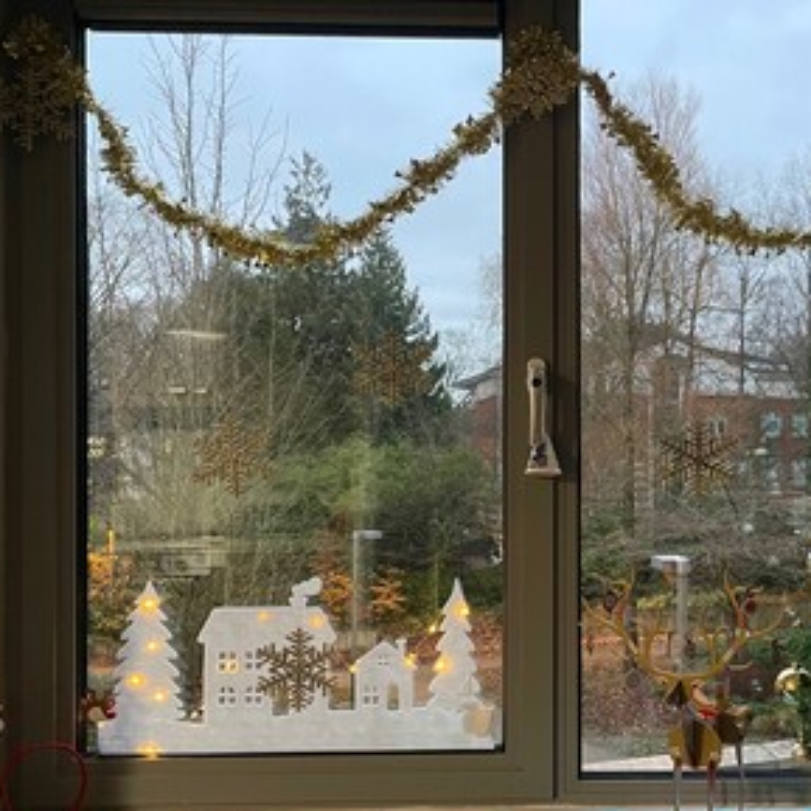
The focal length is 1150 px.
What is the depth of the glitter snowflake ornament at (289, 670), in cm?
191.2
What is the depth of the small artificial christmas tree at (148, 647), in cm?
190.9
